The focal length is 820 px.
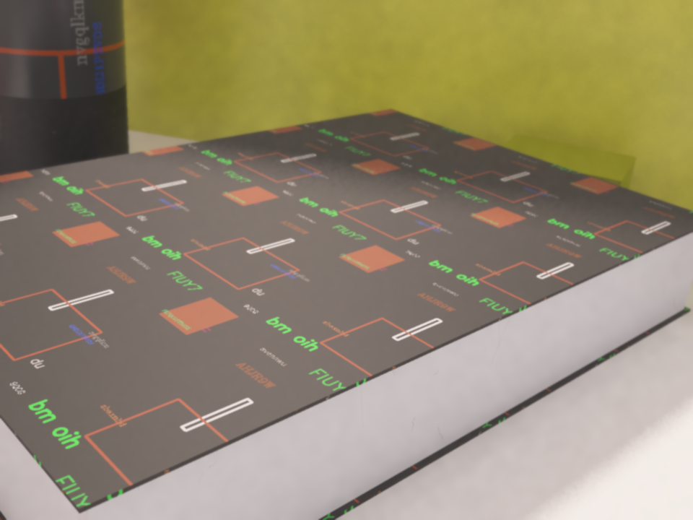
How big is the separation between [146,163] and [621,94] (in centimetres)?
20.0

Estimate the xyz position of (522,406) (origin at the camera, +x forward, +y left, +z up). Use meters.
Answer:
(0.218, -0.047, -0.039)

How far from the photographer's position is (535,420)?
0.214 m

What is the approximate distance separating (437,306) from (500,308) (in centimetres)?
1.5

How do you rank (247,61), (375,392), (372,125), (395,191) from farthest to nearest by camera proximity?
(247,61), (372,125), (395,191), (375,392)

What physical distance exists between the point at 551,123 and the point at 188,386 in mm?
248

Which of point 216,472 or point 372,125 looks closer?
point 216,472

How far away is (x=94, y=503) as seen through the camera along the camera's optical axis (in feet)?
0.420

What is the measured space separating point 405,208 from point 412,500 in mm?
97

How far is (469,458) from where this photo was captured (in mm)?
198

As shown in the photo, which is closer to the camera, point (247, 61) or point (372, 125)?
point (372, 125)

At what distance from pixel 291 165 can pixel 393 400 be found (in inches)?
4.87

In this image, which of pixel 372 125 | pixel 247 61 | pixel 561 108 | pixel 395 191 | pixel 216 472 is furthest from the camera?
pixel 247 61

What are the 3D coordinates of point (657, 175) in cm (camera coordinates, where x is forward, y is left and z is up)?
(35.5, -13.4, 3.6)

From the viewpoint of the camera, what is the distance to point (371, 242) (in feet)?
0.744

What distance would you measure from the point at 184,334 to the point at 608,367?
0.131 meters

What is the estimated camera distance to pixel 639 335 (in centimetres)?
25.8

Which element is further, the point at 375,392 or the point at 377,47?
the point at 377,47

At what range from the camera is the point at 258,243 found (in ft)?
0.724

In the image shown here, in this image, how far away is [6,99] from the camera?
31.1 cm

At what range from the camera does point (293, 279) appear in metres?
0.203

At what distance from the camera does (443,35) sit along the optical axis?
0.356 m

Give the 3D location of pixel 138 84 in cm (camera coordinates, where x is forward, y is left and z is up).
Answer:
(40.4, 10.2, 8.6)
